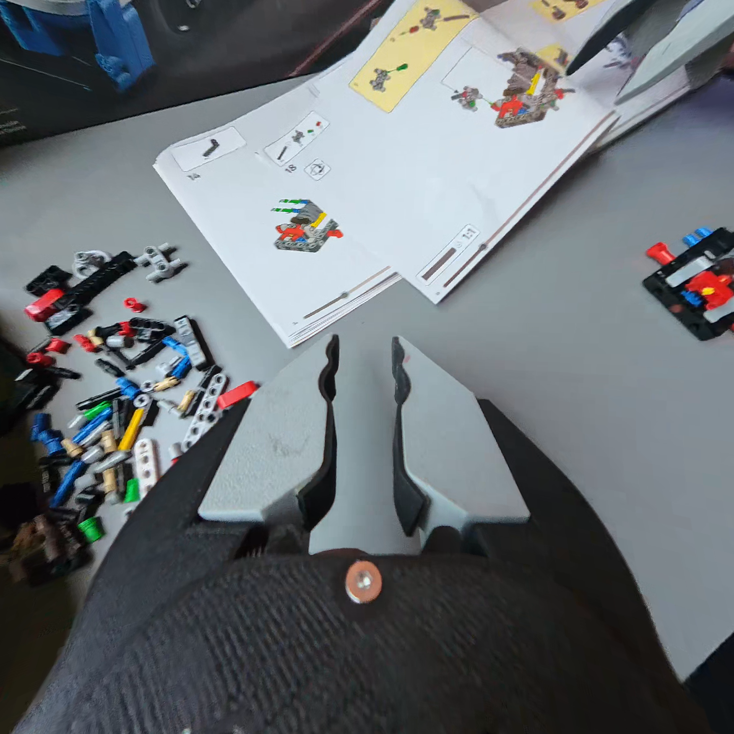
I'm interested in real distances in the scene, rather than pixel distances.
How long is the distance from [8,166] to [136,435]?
0.24m

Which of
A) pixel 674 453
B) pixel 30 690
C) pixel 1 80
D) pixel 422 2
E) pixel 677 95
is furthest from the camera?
pixel 677 95

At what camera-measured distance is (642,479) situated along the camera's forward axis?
0.18 meters

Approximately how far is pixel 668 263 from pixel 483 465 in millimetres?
256

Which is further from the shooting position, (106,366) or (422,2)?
(422,2)

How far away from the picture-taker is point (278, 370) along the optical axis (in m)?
0.19

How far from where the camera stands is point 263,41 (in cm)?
24.7

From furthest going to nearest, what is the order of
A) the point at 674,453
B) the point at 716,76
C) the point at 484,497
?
the point at 716,76, the point at 674,453, the point at 484,497

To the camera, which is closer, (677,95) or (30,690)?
(30,690)

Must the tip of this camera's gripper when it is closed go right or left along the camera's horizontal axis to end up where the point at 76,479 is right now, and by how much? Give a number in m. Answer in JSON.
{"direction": "left", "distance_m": 0.154}

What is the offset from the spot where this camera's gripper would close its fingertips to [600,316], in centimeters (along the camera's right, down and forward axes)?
(16.3, -2.0, 6.3)

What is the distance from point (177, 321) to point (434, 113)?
0.25m

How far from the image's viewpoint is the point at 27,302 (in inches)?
7.85

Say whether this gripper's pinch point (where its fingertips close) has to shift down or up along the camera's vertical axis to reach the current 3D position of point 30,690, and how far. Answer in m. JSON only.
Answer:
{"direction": "down", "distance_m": 0.164}

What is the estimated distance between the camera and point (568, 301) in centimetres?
21.8

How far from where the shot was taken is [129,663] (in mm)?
42

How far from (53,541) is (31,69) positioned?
30.3 centimetres

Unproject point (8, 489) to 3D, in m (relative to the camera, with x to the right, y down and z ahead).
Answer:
(-0.185, 0.063, 0.159)

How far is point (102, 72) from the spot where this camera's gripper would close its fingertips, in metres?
0.29

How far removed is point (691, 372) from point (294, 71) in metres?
0.39

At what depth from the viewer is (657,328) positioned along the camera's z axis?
0.21 metres

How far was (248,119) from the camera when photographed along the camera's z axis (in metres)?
0.26

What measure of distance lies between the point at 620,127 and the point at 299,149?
27.7 centimetres

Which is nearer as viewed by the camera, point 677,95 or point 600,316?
point 600,316

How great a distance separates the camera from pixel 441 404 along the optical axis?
0.301 ft

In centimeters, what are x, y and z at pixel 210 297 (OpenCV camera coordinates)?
(-10.5, -4.6, 20.7)

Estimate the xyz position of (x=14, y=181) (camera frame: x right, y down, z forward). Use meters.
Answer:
(-0.261, -0.137, 0.228)
